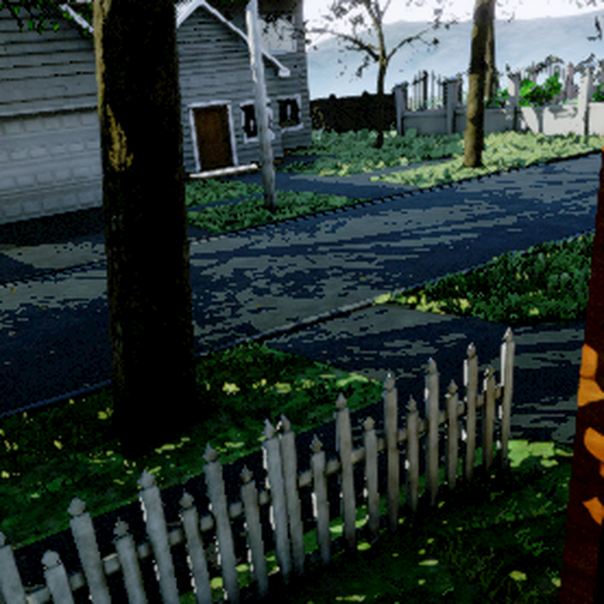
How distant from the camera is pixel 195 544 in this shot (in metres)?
3.55

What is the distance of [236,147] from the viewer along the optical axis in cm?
2750

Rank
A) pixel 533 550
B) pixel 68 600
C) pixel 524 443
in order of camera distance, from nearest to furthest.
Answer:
pixel 68 600, pixel 533 550, pixel 524 443

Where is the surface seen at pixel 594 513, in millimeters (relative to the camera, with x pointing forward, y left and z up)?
(2270, -970, -708)

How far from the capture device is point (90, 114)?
62.7 ft

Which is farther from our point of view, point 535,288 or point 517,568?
point 535,288

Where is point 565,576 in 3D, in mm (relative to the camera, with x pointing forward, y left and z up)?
(2411, -949, -990)

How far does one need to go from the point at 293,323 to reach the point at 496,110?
25248mm

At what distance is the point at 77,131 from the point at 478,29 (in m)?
11.9

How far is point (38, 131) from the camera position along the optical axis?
18.4 metres

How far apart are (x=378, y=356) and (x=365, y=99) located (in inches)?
1273

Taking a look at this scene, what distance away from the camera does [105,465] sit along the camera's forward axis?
588 centimetres

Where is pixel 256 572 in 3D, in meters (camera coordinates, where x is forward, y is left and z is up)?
(3.84, 0.27, -1.58)

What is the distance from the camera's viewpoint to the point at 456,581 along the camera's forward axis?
3.94 m

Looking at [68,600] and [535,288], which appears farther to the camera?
[535,288]

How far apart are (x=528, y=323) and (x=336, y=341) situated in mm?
2273

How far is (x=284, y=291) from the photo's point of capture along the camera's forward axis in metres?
11.3

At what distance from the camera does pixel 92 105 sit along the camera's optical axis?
1899 cm

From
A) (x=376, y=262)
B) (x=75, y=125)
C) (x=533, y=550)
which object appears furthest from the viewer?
(x=75, y=125)

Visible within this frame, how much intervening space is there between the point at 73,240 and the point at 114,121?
12.1m

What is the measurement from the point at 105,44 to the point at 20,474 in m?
3.56

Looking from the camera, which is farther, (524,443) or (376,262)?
(376,262)

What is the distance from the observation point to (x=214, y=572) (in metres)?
4.25
